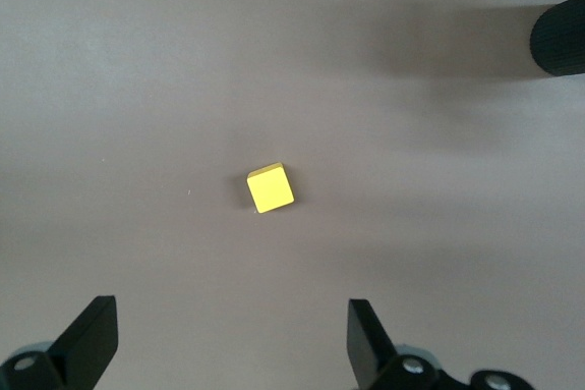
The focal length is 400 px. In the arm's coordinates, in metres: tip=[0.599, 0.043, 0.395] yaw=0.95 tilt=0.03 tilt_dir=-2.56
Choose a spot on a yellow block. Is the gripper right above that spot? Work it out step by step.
Yellow block: at (270, 186)
Where the gripper would land: (259, 183)
Error right in the image ~ 0.014 m
Error up in the image ~ -0.004 m
Image right, in the arm's axes = (cos(yaw), sin(yaw)) = (cos(0.95), sin(0.95)) = (0.582, 0.813)
Image up, in the arm's axes = (-sin(yaw), cos(yaw)) = (-0.813, 0.582)
Move = error right * image right + error up * image up = 0.014 * (0.582, 0.813) + (-0.004) * (-0.813, 0.582) = (0.011, 0.009) m
New position = tip + move = (0.599, 0.043) + (0.011, 0.009) = (0.610, 0.052) m
Distance to move = sqrt(0.011**2 + 0.009**2) = 0.014 m
Lined up (within 0.02 m)? 0.014 < 0.02, so yes
